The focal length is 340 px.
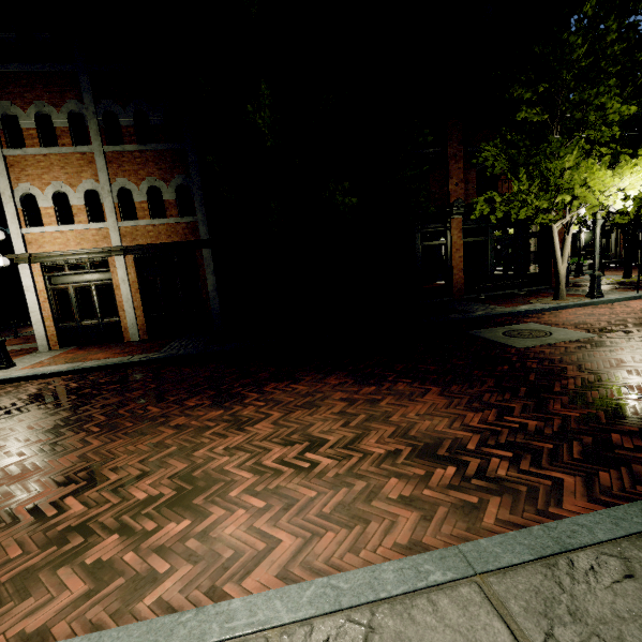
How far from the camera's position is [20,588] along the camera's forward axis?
2.52m

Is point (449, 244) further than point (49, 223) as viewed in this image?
Yes

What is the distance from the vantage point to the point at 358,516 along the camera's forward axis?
287 cm

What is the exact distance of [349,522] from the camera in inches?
111

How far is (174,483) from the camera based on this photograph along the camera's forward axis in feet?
11.9

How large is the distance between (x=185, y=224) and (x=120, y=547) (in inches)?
461

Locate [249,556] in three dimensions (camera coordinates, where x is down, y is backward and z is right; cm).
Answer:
(179, -258, -54)

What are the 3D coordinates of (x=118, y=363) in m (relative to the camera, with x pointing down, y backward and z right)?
(1.14, -9.07, -5.31)

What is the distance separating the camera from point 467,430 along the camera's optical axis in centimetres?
408

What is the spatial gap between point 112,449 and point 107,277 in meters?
10.1

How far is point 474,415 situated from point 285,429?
8.20ft

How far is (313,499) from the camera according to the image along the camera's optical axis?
3137 millimetres

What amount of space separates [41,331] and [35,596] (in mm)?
12614

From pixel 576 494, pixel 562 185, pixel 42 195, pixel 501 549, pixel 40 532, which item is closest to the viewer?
pixel 501 549

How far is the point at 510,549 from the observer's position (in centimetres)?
221

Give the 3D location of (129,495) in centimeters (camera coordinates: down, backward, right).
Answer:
(179, -350, -195)

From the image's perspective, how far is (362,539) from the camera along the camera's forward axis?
8.59ft

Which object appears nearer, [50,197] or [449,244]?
[50,197]

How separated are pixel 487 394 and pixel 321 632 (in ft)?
13.4

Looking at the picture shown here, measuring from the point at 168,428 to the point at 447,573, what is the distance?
4.22m

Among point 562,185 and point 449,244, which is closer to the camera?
point 562,185

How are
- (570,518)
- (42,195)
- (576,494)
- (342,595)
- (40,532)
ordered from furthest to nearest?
(42,195) > (40,532) > (576,494) > (570,518) > (342,595)

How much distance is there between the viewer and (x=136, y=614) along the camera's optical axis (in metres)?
2.21
